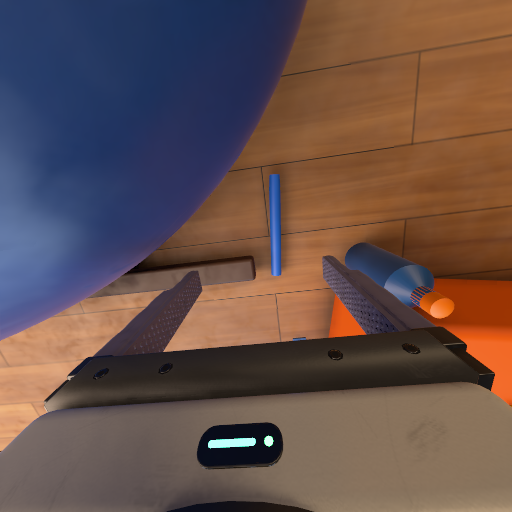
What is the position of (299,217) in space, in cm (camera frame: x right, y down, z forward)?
(6.5, -5.8, 29.6)

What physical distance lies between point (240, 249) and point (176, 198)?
198mm

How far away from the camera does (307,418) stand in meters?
0.05

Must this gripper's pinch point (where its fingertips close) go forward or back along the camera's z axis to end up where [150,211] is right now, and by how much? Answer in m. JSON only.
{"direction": "back", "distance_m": 0.096}

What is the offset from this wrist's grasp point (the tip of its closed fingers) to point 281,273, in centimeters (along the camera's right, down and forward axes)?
(3.7, 1.0, 11.6)

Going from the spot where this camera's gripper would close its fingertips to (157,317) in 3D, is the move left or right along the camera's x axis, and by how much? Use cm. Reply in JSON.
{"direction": "left", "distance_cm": 6.8}

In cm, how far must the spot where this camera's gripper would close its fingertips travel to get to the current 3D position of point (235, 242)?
11.6

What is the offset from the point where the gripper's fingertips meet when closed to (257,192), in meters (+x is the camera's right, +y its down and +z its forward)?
(-0.002, -0.112, 0.080)

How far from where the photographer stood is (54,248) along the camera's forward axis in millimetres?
94

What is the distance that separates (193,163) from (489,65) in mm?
387

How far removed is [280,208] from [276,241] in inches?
1.88

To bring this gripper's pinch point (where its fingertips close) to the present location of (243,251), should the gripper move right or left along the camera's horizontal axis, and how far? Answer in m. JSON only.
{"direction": "left", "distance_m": 0.024}

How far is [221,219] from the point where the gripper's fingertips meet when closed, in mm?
132

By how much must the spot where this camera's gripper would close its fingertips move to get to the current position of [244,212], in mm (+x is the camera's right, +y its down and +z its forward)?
(-22, -84, 89)

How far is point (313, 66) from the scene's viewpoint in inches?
9.56

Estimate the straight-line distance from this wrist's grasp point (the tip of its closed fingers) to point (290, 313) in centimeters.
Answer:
16.9

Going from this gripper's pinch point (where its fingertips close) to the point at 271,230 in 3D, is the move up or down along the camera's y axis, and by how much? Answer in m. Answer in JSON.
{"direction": "up", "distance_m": 0.057}

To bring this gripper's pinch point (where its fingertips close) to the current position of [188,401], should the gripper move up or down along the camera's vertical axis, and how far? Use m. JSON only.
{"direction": "down", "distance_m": 0.023}

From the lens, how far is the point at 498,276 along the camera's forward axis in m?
0.31

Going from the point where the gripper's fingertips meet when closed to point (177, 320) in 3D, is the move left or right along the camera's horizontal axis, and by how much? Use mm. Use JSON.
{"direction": "left", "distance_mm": 65}
